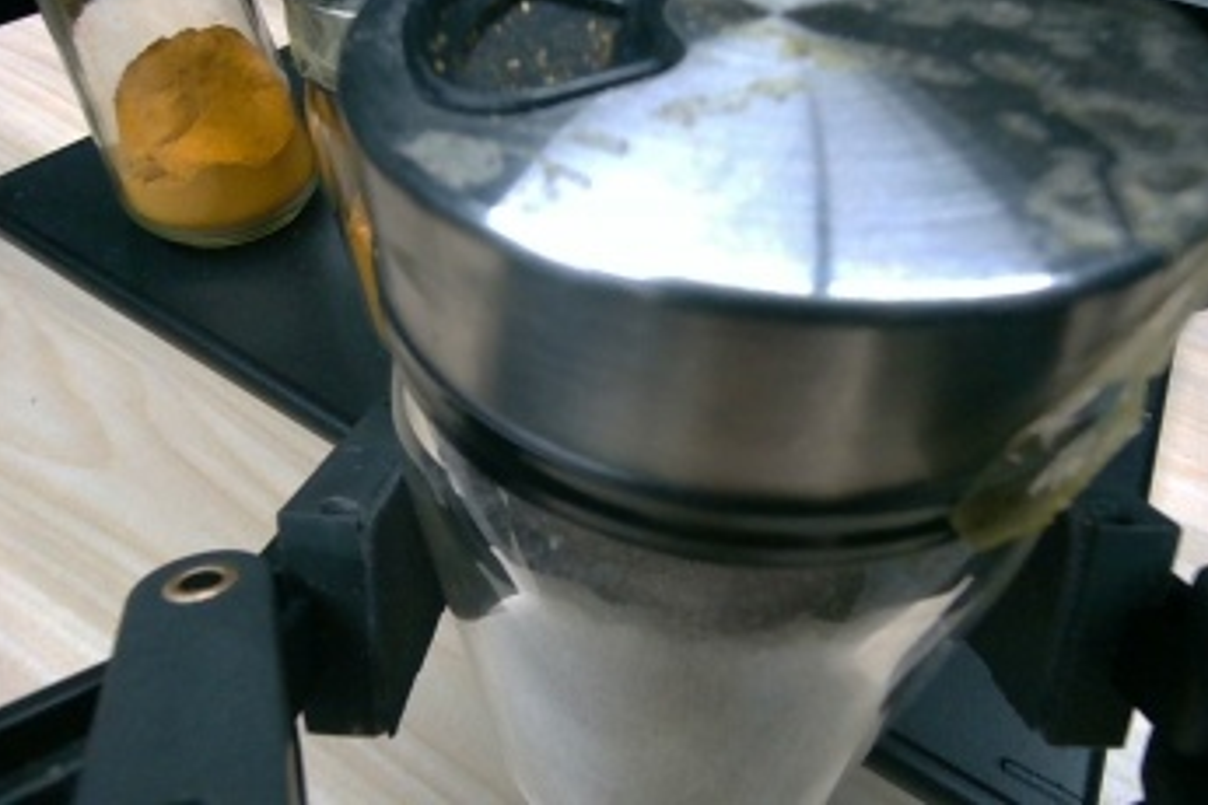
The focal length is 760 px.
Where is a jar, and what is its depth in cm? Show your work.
Position in the image: (159, 33)
Endpoints: (91, 123), (272, 47)
Apparent size = sqrt((272 - 91)^2 + (123 - 47)^2) = 196 px
Physical size ≈ 6.4 cm
Distance from the camera = focal length * physical size / apparent size = 760 * 6.4 / 196 = 24.8 cm
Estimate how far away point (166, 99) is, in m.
0.244
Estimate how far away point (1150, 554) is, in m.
0.070
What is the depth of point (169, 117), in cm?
24.7
